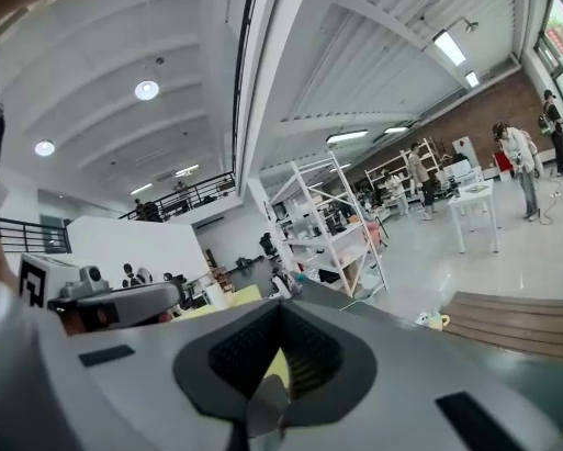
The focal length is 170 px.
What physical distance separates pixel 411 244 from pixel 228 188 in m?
6.246

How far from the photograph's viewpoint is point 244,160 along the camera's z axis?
10.880ft

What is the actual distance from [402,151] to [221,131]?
639.9cm

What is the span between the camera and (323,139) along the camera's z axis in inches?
154.24

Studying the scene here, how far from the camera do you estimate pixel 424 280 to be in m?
1.687

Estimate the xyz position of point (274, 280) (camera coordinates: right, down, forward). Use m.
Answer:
(-0.103, 0.854, 2.503)

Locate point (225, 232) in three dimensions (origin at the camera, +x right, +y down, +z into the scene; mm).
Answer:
(-2393, 289, 6860)

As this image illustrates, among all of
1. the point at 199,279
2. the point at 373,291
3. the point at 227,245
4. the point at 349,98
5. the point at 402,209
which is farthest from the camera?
the point at 227,245

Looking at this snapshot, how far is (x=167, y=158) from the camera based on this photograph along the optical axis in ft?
22.121

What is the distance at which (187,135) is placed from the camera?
611.6cm

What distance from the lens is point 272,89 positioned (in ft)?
4.428

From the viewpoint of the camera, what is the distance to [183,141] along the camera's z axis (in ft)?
20.798

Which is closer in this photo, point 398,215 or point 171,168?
point 398,215

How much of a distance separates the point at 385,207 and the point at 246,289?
18.415 ft

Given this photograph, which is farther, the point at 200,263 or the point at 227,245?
the point at 227,245

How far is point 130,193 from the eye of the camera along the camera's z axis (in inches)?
275.47

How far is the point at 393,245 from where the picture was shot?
313.0 centimetres

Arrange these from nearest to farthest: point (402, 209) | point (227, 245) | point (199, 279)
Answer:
point (199, 279), point (402, 209), point (227, 245)

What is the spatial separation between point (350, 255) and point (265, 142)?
2054 millimetres

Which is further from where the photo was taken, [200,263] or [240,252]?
[240,252]

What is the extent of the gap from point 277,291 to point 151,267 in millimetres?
3359

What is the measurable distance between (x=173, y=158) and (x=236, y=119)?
577.0 cm

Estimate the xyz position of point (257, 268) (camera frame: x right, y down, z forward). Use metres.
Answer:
(-0.863, 1.533, 5.788)
